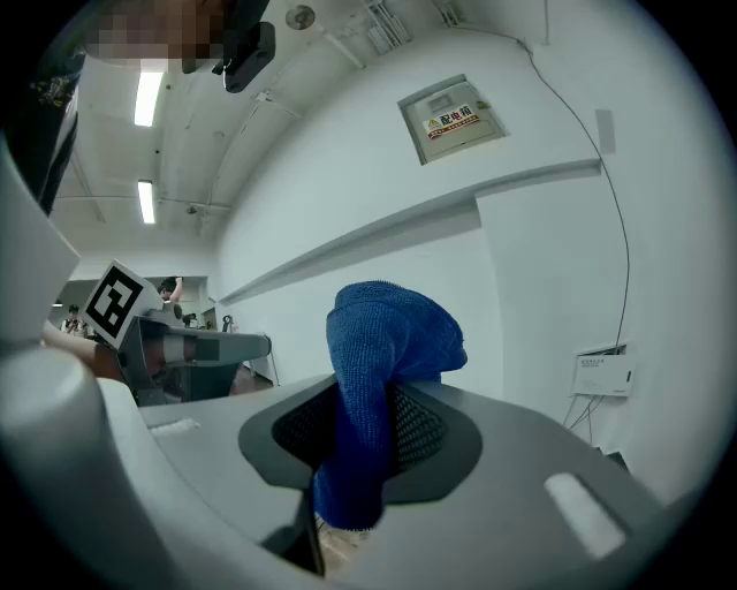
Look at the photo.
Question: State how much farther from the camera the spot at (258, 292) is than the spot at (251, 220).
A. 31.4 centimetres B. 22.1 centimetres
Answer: A

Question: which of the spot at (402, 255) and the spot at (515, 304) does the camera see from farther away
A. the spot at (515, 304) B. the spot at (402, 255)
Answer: B

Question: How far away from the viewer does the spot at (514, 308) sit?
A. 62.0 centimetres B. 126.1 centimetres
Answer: A

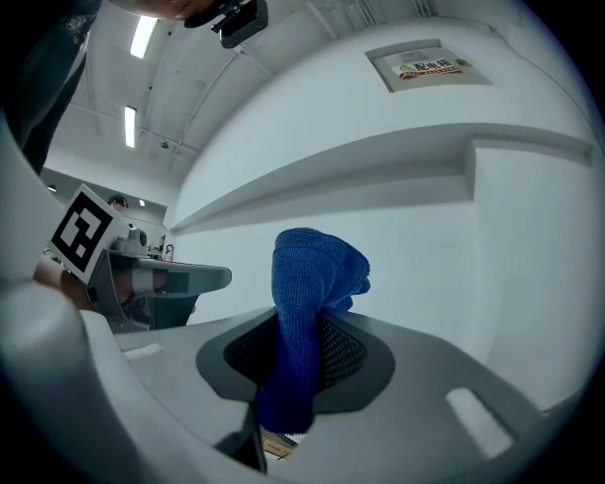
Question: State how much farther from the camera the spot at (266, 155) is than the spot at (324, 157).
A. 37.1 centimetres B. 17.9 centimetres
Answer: B

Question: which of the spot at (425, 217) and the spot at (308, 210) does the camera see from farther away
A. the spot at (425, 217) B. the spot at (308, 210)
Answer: B

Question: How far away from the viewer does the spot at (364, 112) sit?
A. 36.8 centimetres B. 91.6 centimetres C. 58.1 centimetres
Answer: A

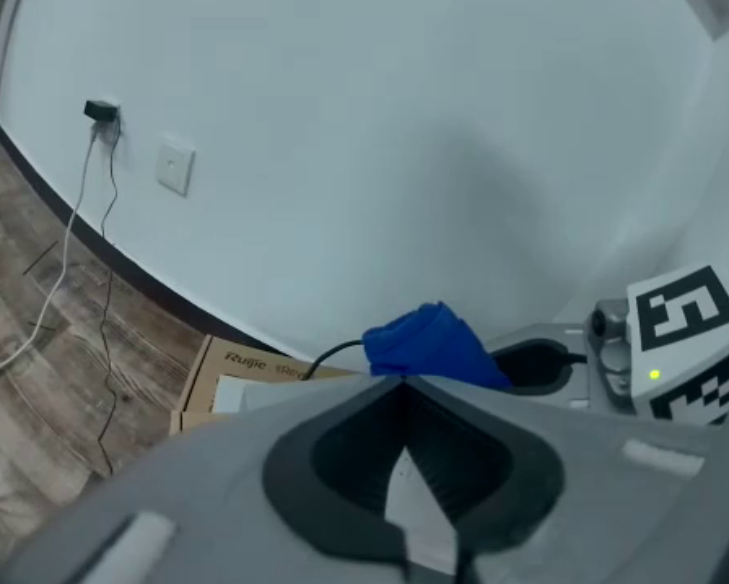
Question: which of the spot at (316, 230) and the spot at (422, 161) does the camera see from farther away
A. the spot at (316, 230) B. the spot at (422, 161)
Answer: A

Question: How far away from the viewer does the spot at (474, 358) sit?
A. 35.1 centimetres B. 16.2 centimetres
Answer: B

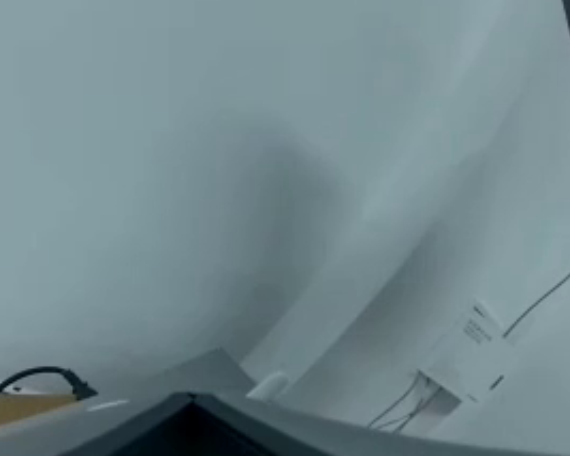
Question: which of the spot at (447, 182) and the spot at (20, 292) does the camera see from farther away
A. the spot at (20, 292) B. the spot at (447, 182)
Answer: B

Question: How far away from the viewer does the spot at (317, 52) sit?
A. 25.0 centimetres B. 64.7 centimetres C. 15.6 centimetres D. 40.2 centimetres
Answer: D

